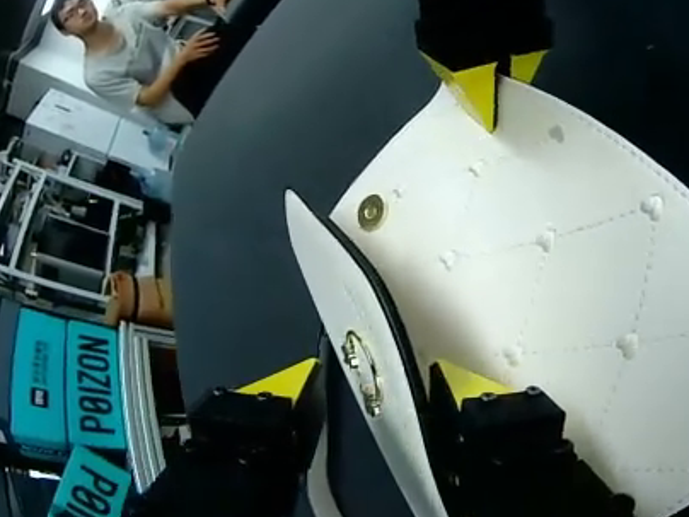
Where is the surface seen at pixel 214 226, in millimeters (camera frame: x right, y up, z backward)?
(-158, 37, -417)

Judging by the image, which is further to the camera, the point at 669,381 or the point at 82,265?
the point at 82,265

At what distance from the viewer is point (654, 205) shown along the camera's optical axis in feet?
0.268

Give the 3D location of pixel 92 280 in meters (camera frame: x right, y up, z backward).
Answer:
(-2.072, -0.213, -2.438)

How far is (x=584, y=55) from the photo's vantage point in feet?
0.460

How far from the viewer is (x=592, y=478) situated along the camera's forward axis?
0.049 metres

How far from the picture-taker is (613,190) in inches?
3.73

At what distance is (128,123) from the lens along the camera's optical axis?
3772mm

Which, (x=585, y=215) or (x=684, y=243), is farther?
(x=585, y=215)

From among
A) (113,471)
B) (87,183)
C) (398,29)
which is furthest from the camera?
(87,183)

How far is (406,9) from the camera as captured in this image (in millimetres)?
256

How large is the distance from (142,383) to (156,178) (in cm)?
280.3

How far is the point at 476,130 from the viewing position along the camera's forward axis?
0.480 ft

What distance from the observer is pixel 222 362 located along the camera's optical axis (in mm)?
333

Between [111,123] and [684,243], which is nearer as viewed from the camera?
[684,243]

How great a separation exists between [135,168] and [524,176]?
3930mm

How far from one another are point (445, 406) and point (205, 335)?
1.117 ft

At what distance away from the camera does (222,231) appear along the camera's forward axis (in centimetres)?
39.3

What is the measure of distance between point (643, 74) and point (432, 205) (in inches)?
5.25

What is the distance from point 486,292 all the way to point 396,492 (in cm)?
12.8

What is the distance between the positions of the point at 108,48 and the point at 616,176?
1598 mm

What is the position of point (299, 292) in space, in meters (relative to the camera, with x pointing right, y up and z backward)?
(-0.034, -0.025, -0.266)

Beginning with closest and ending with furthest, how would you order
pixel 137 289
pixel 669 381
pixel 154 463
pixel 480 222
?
pixel 669 381 < pixel 480 222 < pixel 154 463 < pixel 137 289
